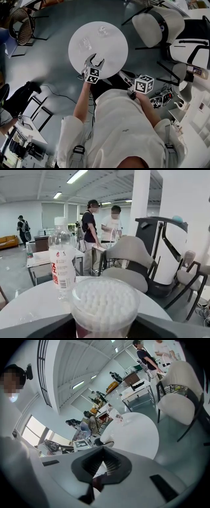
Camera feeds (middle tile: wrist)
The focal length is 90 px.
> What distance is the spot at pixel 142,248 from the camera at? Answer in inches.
36.8 in
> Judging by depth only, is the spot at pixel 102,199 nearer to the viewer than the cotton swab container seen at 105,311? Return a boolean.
false
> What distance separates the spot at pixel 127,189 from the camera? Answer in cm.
390.4 cm
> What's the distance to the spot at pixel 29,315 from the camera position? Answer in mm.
162 mm
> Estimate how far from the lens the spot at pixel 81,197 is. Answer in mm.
5105 mm
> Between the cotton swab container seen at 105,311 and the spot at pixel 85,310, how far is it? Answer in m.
0.017 m
